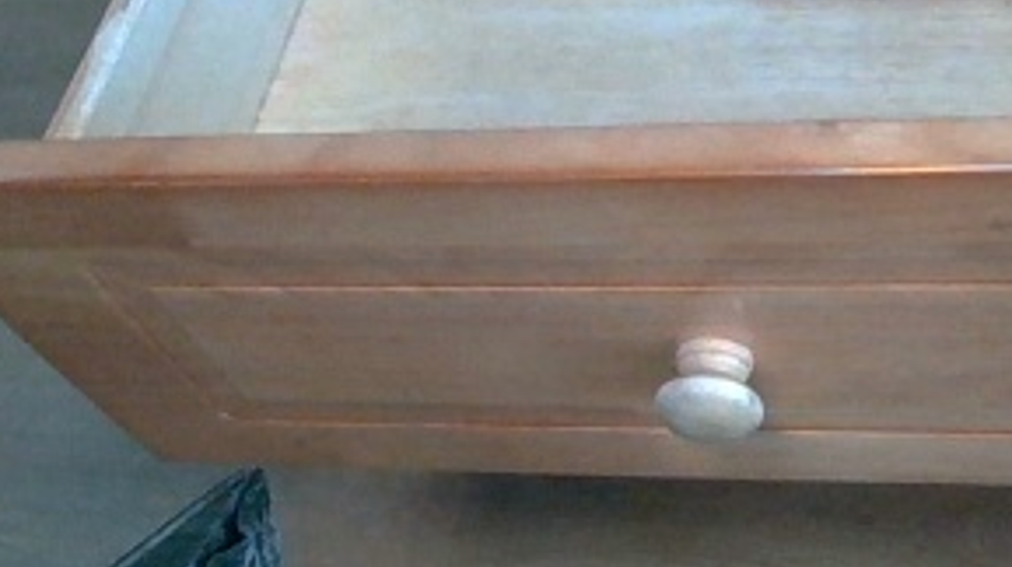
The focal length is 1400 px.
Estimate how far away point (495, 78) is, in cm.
44.4
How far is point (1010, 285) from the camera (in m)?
0.290
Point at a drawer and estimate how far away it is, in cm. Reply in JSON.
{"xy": [940, 68], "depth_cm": 41.7}
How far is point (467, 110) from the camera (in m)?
0.438
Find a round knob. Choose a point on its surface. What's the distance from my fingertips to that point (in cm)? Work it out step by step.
Where the fingertips would meet: at (815, 505), depth ~ 10.0 cm
Round knob: at (709, 404), depth ~ 31.6 cm
Ahead = object depth - fingertip depth = 31.6 - 10.0 = 21.6 cm
Right of the fingertips ~ -0.7 cm
Down from the fingertips ~ 2.5 cm
Total distance = sqrt(ahead**2 + right**2 + down**2) = sqrt(21.6**2 + (-0.7)**2 + 2.5**2) = 21.8 cm
